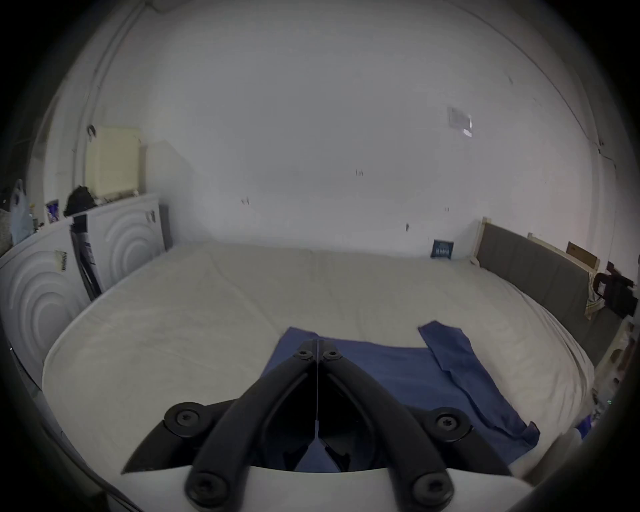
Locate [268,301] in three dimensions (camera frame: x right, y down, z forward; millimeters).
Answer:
(-161, 138, 564)

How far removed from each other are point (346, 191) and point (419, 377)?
92.8cm

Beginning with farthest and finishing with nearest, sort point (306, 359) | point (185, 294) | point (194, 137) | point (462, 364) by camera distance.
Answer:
point (194, 137) > point (185, 294) > point (462, 364) > point (306, 359)

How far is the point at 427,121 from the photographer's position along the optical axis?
32.70 inches

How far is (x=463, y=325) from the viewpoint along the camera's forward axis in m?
0.485

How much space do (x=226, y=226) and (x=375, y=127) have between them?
1059 mm

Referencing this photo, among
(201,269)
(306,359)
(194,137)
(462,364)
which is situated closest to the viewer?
(306,359)

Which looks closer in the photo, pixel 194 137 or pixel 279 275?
pixel 279 275

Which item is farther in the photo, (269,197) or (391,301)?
(269,197)

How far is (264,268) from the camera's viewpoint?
0.773 m

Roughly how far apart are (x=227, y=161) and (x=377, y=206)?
917 mm

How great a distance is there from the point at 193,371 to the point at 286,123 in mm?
1139

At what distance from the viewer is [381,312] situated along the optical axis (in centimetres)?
55.8

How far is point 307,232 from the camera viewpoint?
3.582ft

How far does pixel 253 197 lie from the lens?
1.021 metres

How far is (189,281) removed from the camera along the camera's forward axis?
0.602m

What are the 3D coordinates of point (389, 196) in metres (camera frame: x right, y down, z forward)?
(0.397, -0.347, 1.012)

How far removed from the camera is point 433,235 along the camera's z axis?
1.088m

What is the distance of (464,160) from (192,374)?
1612 millimetres

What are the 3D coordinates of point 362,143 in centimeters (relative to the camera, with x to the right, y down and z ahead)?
(23.3, -62.6, 90.7)

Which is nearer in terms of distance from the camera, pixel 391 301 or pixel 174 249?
pixel 391 301

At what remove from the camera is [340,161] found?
948 millimetres

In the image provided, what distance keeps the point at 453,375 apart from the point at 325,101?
1279mm
